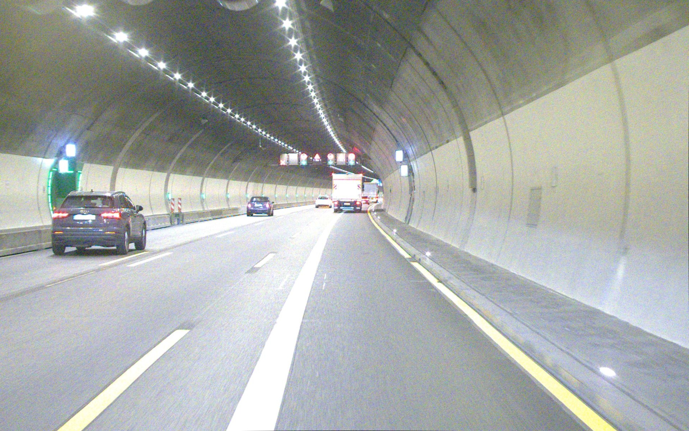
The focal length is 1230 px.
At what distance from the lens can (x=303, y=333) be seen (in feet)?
45.8

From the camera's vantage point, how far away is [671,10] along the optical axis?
39.6 ft

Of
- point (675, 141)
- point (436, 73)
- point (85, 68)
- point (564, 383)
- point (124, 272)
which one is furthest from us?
point (85, 68)

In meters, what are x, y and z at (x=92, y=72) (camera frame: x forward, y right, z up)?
(49.56, -10.05, 5.53)

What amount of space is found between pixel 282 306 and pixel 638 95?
5804mm

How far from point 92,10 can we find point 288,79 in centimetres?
3292

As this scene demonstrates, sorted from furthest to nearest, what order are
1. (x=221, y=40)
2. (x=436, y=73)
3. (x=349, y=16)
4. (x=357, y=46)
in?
1. (x=221, y=40)
2. (x=357, y=46)
3. (x=349, y=16)
4. (x=436, y=73)

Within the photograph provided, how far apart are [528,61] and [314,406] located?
12407 millimetres

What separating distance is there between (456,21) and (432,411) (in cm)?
1644

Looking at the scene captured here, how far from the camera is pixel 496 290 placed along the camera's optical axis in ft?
61.4

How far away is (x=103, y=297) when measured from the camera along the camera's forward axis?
18831mm

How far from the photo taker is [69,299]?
60.1ft

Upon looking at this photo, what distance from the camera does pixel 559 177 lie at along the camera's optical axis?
20.2 meters

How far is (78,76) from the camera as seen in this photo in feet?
159

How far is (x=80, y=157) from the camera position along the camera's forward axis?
5711 centimetres

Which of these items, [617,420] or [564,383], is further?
[564,383]

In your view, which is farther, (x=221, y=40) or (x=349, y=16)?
(x=221, y=40)

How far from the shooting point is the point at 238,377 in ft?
35.1

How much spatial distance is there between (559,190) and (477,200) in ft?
41.6

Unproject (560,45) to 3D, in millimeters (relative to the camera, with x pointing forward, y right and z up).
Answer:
(17704, 3140, 2370)

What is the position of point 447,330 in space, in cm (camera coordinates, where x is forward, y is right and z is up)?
(1413, 121, -136)

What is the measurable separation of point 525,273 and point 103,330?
31.0 feet

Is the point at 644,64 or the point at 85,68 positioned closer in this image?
the point at 644,64
